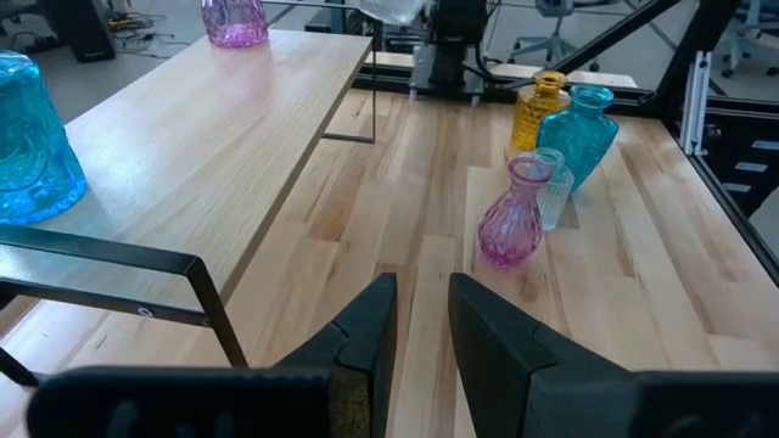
Tell me whether the tall pink vase at [245, 31] has to head closer to the camera or farther from the camera to reach the teal vase at [41, 175].
[A] farther
[B] closer
=> B
Taking the teal vase at [41, 175] as the starting point, is the tall pink vase at [245, 31] up or down in the frame?
[A] down
[B] up
=> B
In terms of horizontal position, is the tall pink vase at [245, 31] to the right of the gripper?
[A] No
[B] Yes
=> A
The teal vase at [41, 175] is fixed in place; which horizontal direction should the tall pink vase at [245, 31] be shifted to reach it?
[A] right
[B] left
=> B
